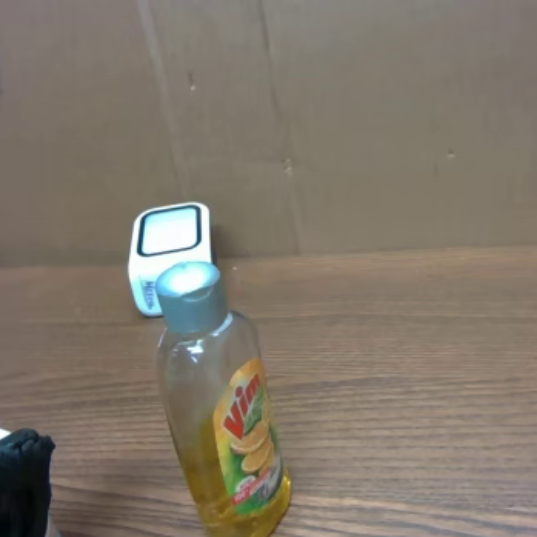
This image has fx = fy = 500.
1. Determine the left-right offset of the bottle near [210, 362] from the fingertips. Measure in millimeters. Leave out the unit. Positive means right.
-50
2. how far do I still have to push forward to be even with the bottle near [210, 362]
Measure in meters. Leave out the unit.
0.129
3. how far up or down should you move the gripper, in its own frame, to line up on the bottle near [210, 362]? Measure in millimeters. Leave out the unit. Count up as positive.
-67
